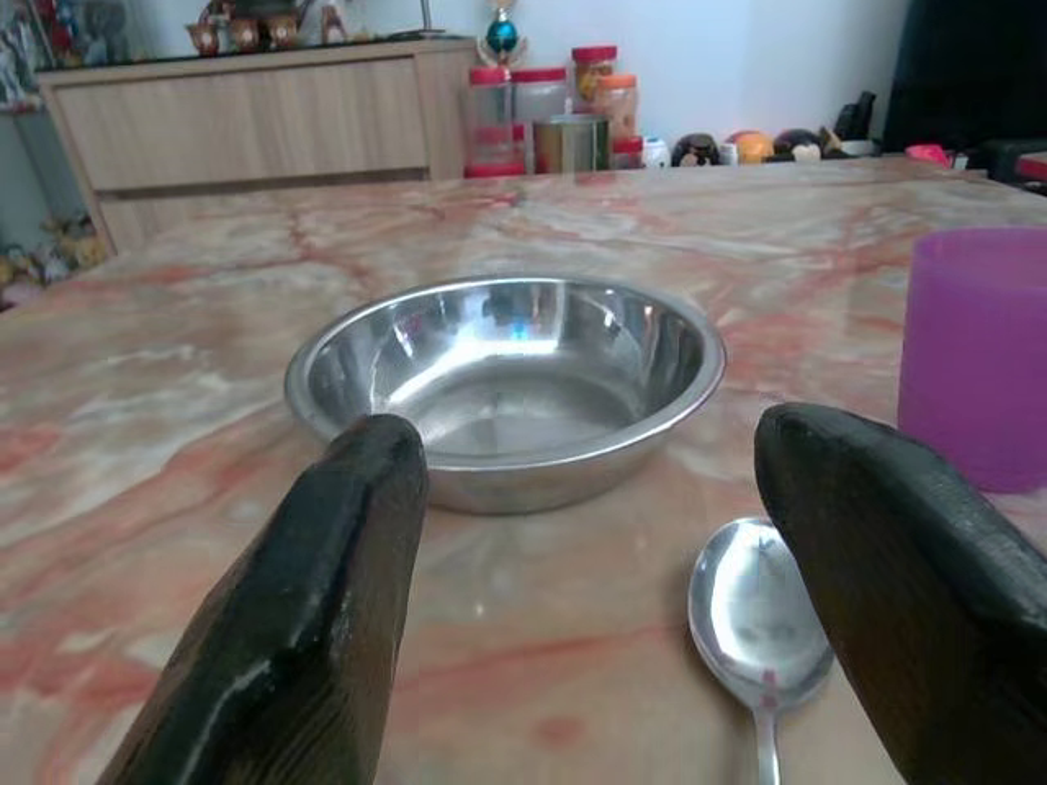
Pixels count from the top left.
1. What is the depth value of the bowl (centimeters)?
31.3
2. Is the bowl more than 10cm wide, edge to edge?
yes
